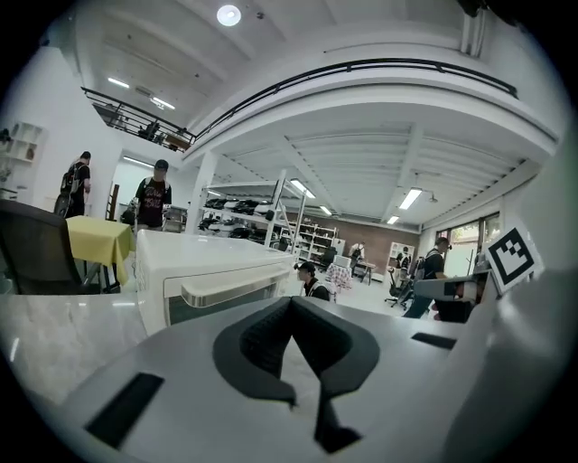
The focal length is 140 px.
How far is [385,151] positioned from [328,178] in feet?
5.378

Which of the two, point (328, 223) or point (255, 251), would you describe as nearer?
point (255, 251)

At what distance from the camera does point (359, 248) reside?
4838mm

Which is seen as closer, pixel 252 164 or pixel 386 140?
pixel 386 140

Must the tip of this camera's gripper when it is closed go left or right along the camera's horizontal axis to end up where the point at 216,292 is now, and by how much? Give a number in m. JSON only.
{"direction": "left", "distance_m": 0.115}

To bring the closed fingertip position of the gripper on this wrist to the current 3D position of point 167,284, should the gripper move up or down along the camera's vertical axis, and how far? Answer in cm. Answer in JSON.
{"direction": "down", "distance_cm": 2.3}

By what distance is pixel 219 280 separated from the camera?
0.224 metres

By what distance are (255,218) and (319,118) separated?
133.7 centimetres

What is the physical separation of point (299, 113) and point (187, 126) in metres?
6.859

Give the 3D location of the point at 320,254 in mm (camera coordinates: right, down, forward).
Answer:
(1294, 1025, 5549)

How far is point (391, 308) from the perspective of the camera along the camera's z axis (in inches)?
104.92

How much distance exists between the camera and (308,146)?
216.3 centimetres

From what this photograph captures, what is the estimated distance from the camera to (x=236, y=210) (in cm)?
172.7

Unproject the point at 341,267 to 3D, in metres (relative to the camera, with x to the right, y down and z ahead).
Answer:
(1.415, 1.001, 3.456)

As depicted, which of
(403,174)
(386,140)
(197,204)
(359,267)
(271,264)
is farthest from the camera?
(359,267)

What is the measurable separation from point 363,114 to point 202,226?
2.839 meters

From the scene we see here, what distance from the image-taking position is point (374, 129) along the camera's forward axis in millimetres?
1352

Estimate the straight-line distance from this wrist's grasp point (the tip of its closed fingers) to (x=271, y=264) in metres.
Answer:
0.268

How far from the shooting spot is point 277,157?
2732 millimetres

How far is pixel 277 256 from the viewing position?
40.9cm

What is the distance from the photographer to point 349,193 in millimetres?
3692

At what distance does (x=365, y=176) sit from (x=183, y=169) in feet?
18.009

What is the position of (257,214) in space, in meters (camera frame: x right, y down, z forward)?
(-0.365, -0.178, 1.561)

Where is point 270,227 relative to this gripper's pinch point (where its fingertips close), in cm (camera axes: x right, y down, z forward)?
(-19.4, -7.9, 124.0)

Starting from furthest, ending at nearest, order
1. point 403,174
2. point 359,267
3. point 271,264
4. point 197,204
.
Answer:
point 359,267 → point 197,204 → point 403,174 → point 271,264

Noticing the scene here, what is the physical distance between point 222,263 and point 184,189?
5.870m

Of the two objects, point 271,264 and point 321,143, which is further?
point 321,143
